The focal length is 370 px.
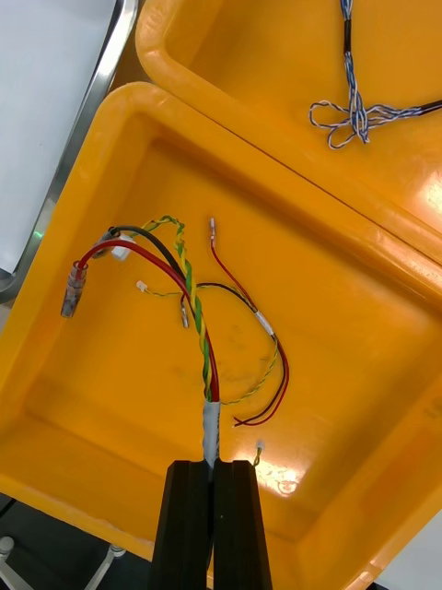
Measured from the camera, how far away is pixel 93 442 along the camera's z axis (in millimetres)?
335

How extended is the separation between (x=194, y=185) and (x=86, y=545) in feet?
5.19

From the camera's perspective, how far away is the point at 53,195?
0.27 m

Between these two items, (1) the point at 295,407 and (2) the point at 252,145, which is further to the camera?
(1) the point at 295,407

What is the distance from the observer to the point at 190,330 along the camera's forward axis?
30.2cm

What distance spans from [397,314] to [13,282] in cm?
30.8

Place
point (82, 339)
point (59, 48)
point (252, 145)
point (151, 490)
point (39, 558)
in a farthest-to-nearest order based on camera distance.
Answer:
point (39, 558)
point (151, 490)
point (82, 339)
point (59, 48)
point (252, 145)

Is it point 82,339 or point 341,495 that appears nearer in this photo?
point 82,339

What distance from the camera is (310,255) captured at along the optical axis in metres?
0.28

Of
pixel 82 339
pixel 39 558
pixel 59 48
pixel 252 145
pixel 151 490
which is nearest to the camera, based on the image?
pixel 252 145

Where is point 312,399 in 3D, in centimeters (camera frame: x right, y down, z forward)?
(8.7, 9.2, 31.9)

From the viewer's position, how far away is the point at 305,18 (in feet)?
0.79

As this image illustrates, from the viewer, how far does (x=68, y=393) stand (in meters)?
0.32

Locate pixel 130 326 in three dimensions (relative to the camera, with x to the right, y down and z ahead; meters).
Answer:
(-0.069, 0.027, 0.303)

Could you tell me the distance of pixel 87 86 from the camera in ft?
0.83

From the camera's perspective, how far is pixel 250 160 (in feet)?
0.67

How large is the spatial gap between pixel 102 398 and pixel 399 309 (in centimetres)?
26.4

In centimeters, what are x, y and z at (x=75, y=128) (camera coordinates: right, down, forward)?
(-9.9, -11.9, 25.9)

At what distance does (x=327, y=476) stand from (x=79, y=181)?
0.33 metres

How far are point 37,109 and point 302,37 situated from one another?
192 mm

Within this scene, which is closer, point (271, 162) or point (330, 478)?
point (271, 162)

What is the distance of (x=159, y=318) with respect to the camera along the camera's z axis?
300 mm

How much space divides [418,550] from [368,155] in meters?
0.39
